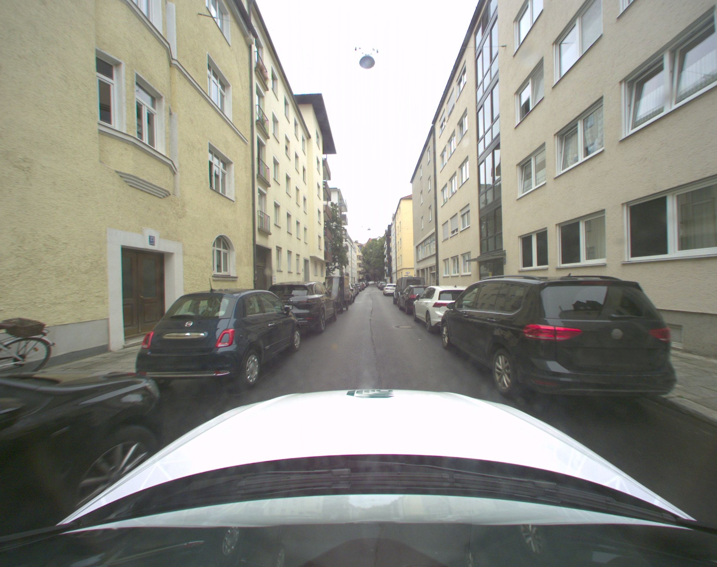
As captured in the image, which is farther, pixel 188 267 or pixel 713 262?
pixel 188 267

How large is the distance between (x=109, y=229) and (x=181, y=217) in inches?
103

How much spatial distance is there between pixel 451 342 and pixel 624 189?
519 cm

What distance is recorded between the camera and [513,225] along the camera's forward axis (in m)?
11.2

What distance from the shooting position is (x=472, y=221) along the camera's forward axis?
15758 millimetres

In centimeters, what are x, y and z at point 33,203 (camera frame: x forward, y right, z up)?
(504, -561, 136)

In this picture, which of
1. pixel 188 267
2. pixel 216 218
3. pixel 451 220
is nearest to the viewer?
pixel 188 267

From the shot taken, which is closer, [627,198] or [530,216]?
[627,198]

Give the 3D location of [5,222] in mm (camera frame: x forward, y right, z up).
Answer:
(4667, -5622, 965)

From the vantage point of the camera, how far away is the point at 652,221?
571cm

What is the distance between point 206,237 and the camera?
1019 cm

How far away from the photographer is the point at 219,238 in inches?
463

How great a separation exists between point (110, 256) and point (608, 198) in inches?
456

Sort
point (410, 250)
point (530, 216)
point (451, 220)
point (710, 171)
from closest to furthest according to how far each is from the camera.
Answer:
point (710, 171)
point (530, 216)
point (451, 220)
point (410, 250)

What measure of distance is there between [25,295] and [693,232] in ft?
39.8

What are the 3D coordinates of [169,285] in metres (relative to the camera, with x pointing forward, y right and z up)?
(8.49, -5.54, -0.07)

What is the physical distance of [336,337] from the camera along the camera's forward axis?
8003 mm

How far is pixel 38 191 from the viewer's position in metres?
5.12

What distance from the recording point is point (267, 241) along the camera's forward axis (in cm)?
1605

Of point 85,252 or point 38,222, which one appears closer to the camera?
point 38,222

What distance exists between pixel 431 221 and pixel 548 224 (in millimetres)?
17769

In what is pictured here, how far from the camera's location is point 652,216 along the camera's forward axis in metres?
5.69

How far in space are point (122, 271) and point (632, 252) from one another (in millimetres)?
11640
